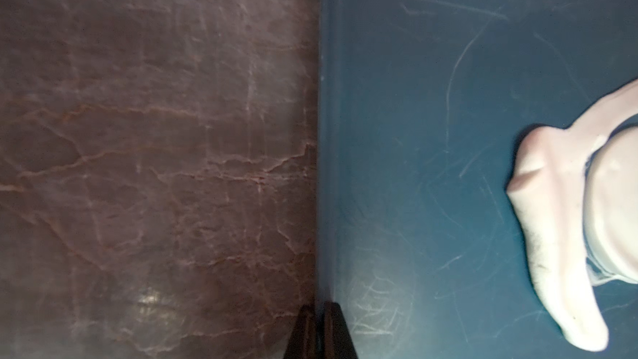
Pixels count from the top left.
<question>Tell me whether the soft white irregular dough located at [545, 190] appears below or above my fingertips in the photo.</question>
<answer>The soft white irregular dough located at [545, 190] appears above the fingertips in the photo.</answer>
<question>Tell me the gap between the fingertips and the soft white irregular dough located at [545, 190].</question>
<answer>It's 4.2 inches.</answer>
